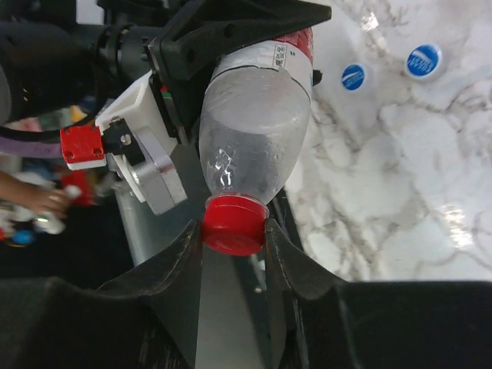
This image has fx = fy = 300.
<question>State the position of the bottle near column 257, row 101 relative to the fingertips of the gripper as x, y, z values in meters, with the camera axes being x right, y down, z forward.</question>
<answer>(0.011, -0.067, 0.019)</answer>
